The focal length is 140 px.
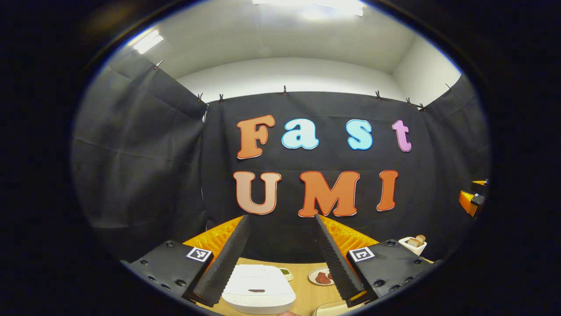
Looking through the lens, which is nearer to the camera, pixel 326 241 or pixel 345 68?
pixel 326 241

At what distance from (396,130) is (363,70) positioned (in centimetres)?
168.6

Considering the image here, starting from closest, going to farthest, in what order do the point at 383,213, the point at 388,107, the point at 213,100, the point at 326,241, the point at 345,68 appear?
the point at 326,241 < the point at 383,213 < the point at 388,107 < the point at 213,100 < the point at 345,68

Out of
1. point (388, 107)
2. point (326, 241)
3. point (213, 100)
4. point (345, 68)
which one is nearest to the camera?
point (326, 241)

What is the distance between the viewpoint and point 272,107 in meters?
0.951

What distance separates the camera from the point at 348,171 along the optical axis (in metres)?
0.740

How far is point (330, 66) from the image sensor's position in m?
1.552

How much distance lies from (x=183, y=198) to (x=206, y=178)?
0.250 meters

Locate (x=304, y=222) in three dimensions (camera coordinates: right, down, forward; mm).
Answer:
(135, 401, 716)

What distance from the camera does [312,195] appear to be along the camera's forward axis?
738 mm

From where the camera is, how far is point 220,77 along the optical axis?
1.636 metres

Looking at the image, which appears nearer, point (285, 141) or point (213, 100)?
point (285, 141)

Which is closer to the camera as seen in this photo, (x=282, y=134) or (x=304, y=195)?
(x=304, y=195)

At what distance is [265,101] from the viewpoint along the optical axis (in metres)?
0.975

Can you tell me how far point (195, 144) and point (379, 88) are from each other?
2.409 metres

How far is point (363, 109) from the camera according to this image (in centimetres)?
84.0

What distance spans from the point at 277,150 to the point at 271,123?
0.728 feet

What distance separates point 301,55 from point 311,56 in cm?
17.1

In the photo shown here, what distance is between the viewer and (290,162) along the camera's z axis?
0.814 m

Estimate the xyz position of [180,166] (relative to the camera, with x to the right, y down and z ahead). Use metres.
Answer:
(-0.639, 0.048, 0.728)

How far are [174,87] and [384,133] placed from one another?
4.972 feet

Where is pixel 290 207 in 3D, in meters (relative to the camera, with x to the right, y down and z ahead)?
(0.055, 0.300, 0.747)

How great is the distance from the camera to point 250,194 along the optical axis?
32.02 inches
